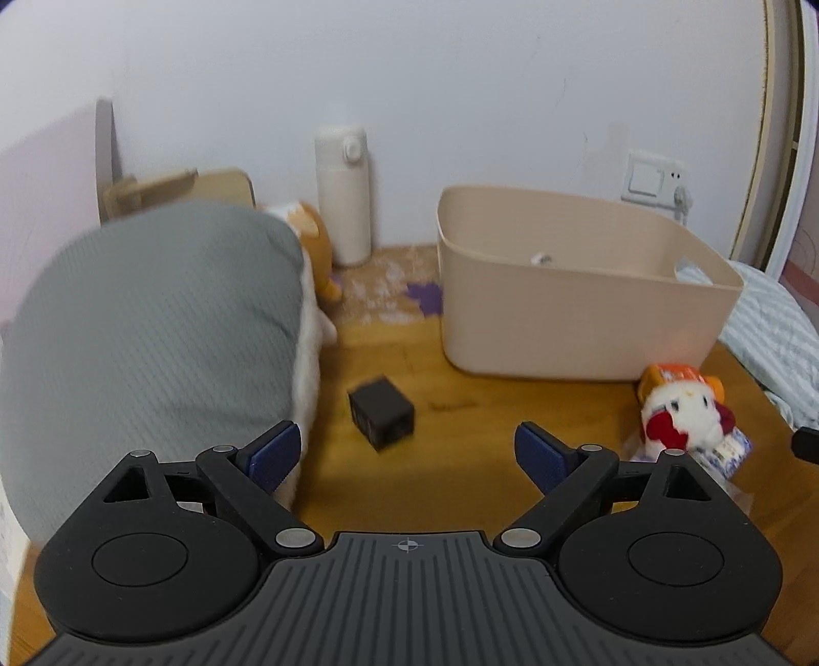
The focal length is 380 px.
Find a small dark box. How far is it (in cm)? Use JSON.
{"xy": [381, 412], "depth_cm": 25.8}
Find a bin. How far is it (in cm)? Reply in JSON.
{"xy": [578, 328], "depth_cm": 27.5}
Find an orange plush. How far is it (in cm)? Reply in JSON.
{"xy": [317, 245], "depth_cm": 37.2}
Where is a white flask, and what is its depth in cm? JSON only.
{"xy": [343, 198], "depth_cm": 43.9}
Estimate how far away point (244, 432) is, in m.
0.183
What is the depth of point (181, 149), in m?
0.414
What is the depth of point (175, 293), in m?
0.197
